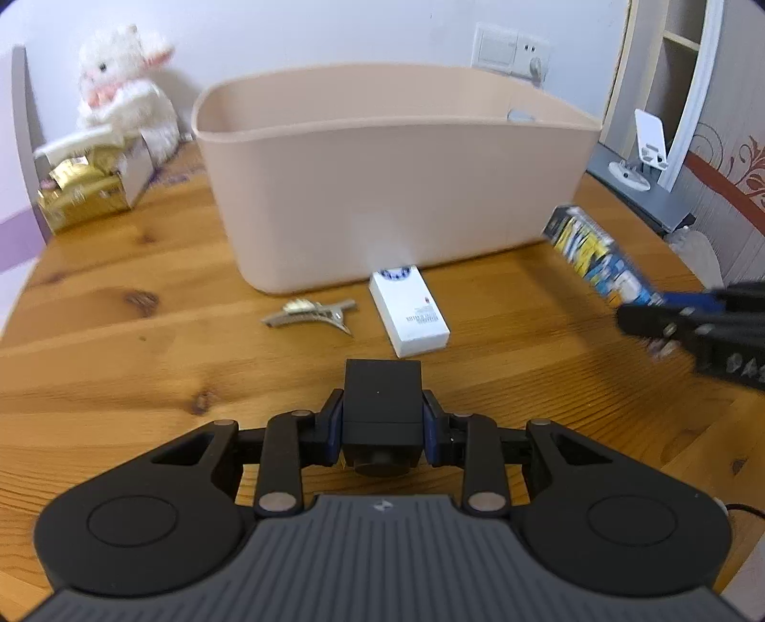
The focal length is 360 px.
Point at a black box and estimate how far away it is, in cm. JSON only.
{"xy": [383, 397], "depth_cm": 13.1}
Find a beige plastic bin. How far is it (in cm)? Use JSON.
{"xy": [397, 192], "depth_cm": 19.0}
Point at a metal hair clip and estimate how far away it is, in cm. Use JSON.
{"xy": [311, 314], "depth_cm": 21.4}
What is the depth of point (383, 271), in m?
0.240
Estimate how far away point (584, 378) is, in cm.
20.4
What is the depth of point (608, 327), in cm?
23.5
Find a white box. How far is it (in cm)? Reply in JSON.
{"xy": [411, 311], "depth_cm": 21.6}
